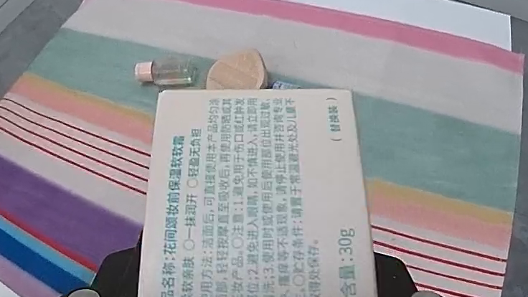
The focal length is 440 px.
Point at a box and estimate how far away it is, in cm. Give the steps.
Location: (256, 222)
Opposite edges: (145, 220), (368, 217)
Span in pixels = sqrt((368 - 145)^2 + (220 - 217)^2) = 223 px
Real span: about 4.1 cm
Distance = focal length * real span / span in pixels = 440 * 4.1 / 223 = 8.1 cm
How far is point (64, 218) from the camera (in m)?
0.371
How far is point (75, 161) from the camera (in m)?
0.409
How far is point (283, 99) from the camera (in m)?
0.090
